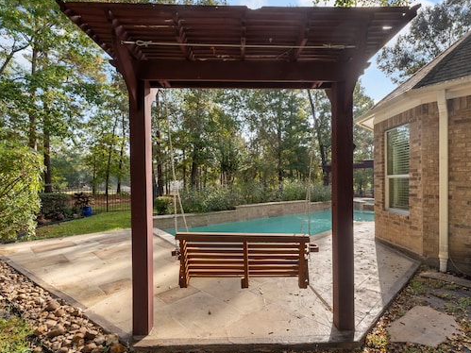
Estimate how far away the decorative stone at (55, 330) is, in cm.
242.0
